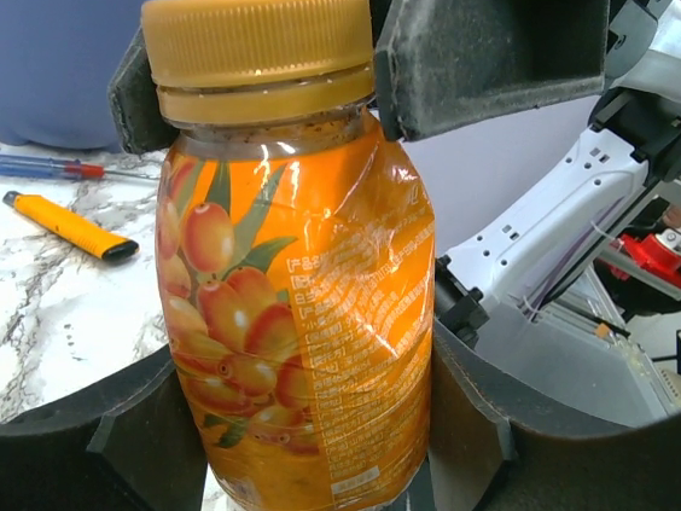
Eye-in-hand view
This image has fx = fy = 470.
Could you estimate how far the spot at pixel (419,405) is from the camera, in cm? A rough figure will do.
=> The camera is 11 centimetres from the spot at pixel (419,405).
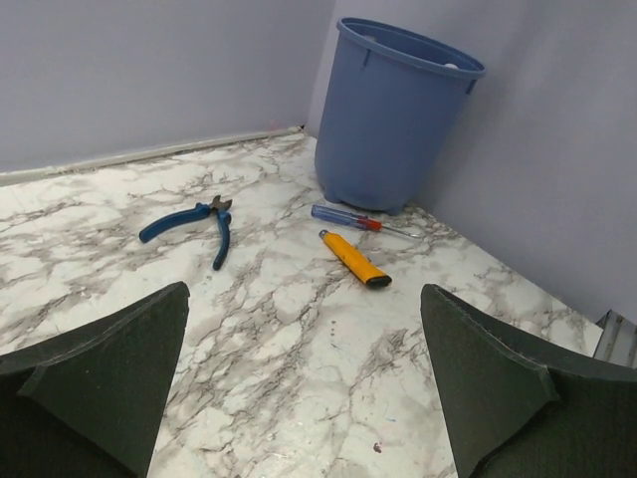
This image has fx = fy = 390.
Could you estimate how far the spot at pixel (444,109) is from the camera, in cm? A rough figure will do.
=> The camera is 58 centimetres from the spot at pixel (444,109).
